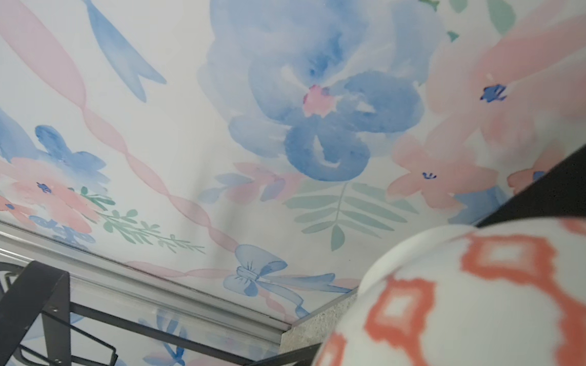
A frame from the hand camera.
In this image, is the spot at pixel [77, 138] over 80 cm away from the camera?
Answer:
No
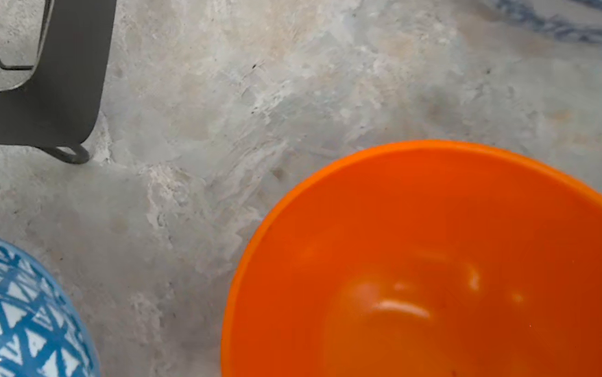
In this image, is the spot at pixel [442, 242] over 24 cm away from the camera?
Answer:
No
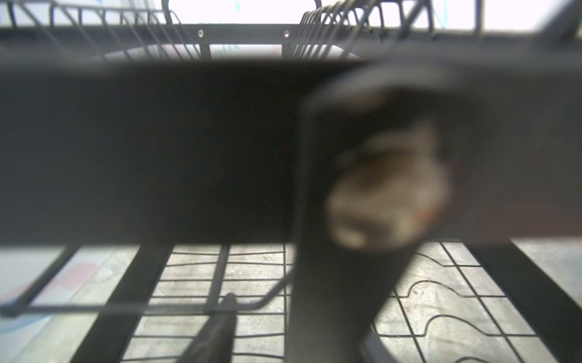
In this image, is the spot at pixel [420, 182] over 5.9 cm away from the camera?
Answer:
No
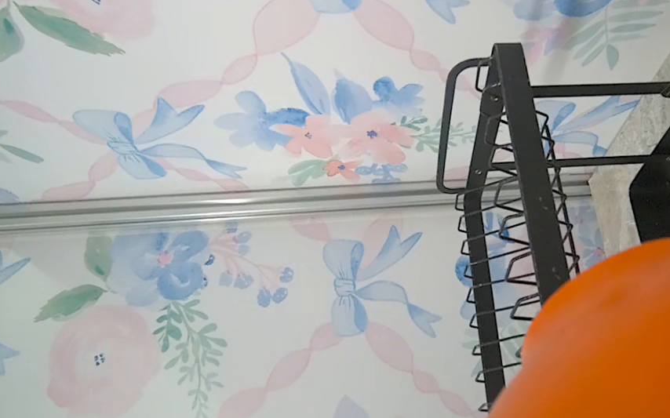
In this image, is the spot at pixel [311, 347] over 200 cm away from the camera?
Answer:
No
